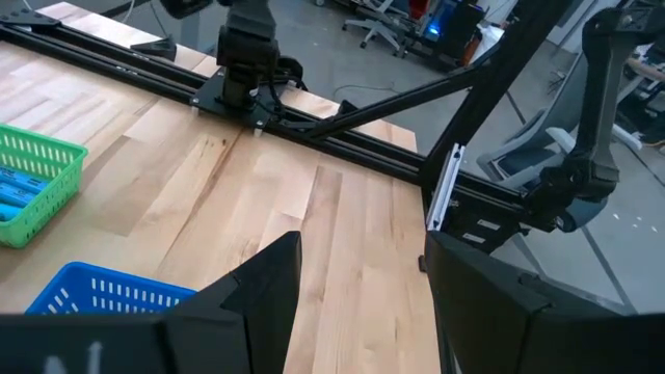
<question>From the camera's perspective, if the gripper moves sideways to knock the blue marker at (19, 180) aside, is the gripper side farthest from the blue marker at (19, 180) its left or right?</question>
<answer>right</answer>
<question>To move the green tray at (37, 155) farther from the frame's centre, would a left or right pan of the camera help?</question>
<answer>right</answer>
<question>If a crop mistakenly cut the part of the green tray at (37, 155) out of the photo, which half was kept, left or right?</question>
<answer>right</answer>
<question>Which side of the blue marker at (19, 180) would you tap to send it away from the middle of the picture, right or left?</question>
<answer>right</answer>
